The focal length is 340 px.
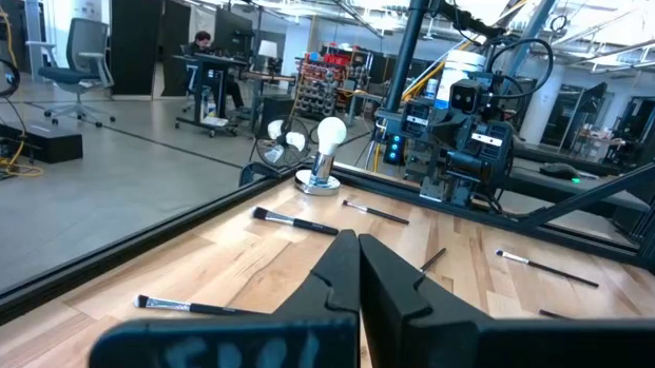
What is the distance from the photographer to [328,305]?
6.1 centimetres

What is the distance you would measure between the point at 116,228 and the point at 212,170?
88.0 centimetres

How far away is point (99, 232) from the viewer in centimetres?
161.0

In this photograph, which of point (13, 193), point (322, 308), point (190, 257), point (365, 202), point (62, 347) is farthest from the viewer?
point (13, 193)

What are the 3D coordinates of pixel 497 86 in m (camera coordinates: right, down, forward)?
(0.265, -0.151, 0.529)

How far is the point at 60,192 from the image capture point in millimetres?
1849

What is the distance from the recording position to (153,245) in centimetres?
35.1

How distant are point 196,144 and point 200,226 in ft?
8.651

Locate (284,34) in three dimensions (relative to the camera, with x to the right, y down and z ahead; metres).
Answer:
(-0.466, -1.614, 3.691)

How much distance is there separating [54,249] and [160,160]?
1075 millimetres

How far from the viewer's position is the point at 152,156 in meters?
2.484

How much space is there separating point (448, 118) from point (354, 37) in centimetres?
338.0

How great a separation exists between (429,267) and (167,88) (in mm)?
4005

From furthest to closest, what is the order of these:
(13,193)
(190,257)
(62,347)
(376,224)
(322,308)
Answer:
(13,193)
(376,224)
(190,257)
(62,347)
(322,308)

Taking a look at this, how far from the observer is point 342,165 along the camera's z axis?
2.180 feet

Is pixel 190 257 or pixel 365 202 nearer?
pixel 190 257

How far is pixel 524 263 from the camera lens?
1.479 feet

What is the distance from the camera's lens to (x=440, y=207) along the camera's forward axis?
22.05 inches

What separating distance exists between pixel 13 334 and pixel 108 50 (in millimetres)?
3977

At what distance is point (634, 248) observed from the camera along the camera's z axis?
55.0cm

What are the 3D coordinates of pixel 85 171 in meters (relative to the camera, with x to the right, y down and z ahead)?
(-1.500, -0.078, 2.114)

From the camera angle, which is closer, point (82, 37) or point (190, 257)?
point (190, 257)

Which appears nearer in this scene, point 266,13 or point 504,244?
point 504,244
